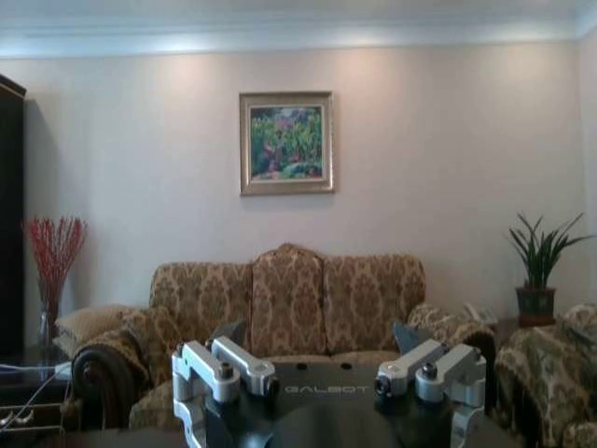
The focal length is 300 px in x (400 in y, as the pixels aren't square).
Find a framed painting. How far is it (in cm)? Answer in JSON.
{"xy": [285, 142], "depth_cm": 265.8}
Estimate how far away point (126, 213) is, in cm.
260.1
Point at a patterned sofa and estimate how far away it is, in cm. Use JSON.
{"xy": [280, 318], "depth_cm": 224.0}
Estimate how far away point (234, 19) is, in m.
2.677
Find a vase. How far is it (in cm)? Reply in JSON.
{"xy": [46, 329], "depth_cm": 231.5}
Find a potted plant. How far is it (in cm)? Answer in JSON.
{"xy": [541, 271], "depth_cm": 239.5}
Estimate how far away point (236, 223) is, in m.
2.625
